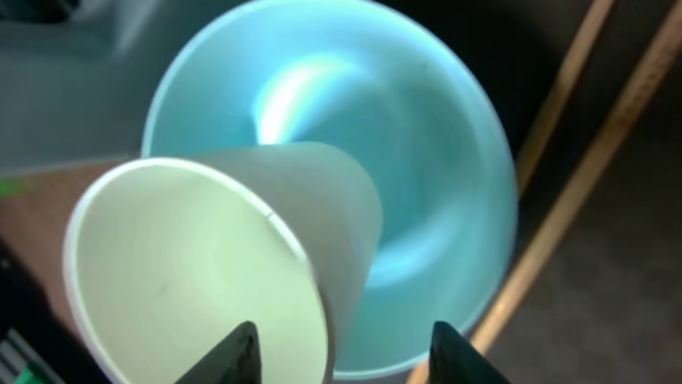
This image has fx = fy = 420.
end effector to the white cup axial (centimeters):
5.6
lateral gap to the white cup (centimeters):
left by 4.1
